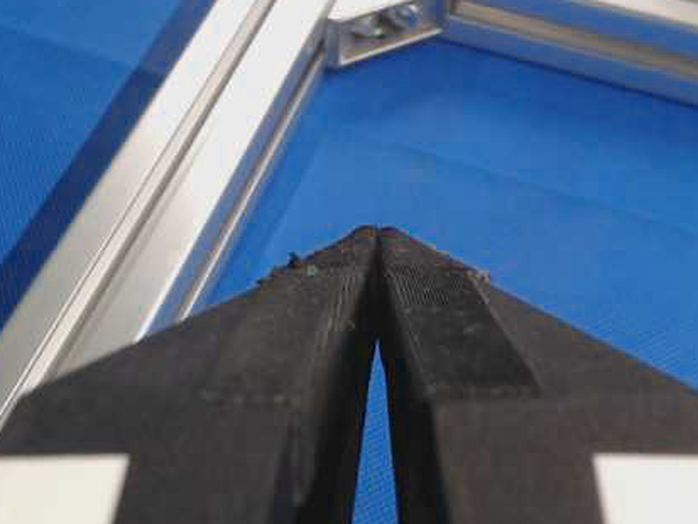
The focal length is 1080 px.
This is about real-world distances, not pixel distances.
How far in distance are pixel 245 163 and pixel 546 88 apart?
0.311ft

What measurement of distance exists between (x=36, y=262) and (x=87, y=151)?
0.119 ft

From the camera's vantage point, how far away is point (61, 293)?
21.5 centimetres

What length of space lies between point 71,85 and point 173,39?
0.104ft

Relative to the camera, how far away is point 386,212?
0.262m

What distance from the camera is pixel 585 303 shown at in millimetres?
248

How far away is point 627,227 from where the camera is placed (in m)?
0.263

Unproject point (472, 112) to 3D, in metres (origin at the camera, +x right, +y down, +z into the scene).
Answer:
(0.033, -0.040, 0.284)

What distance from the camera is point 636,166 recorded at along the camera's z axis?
0.905ft

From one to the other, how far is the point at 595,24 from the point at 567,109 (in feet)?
0.077

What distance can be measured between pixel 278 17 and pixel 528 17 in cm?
6.9

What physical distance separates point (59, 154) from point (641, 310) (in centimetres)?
14.5

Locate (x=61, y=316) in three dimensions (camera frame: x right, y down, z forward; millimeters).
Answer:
(-57, 11, 214)

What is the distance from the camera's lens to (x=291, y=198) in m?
0.262

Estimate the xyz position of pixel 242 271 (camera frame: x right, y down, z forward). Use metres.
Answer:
(-0.025, 0.002, 0.249)

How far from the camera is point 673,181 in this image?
274mm

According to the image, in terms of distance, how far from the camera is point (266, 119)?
0.818 ft

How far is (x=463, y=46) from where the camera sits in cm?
29.9
